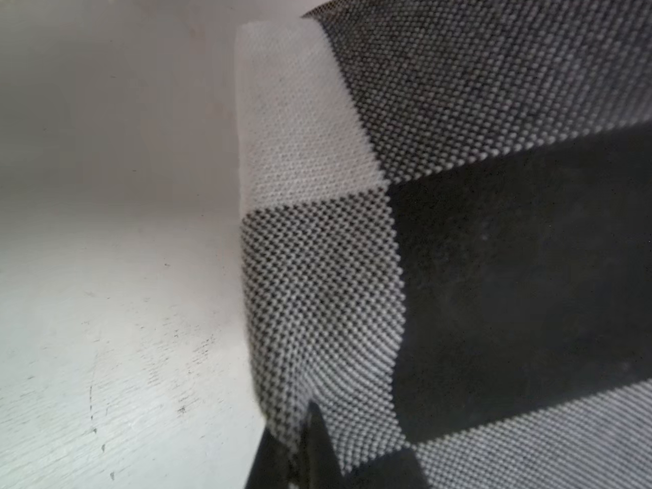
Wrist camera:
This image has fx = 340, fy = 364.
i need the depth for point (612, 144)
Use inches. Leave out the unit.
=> 3.5
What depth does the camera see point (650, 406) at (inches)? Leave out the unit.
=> 4.7
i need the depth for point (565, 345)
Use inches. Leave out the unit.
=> 4.4
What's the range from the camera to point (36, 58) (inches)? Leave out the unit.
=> 6.9
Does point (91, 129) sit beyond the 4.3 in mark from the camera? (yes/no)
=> yes
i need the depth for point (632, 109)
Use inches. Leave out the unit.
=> 3.4
